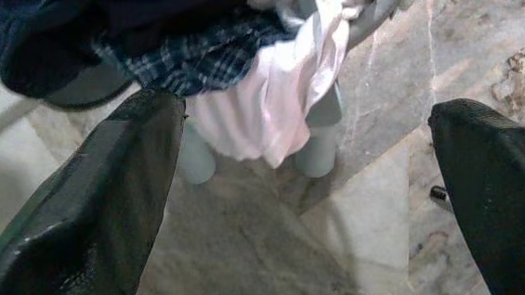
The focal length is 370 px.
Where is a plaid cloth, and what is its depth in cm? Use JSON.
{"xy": [212, 59], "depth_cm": 26.9}
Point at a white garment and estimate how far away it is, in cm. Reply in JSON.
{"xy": [253, 120], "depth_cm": 29.1}
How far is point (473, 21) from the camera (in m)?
0.974
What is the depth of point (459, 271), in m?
0.740
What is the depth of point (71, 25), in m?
0.255
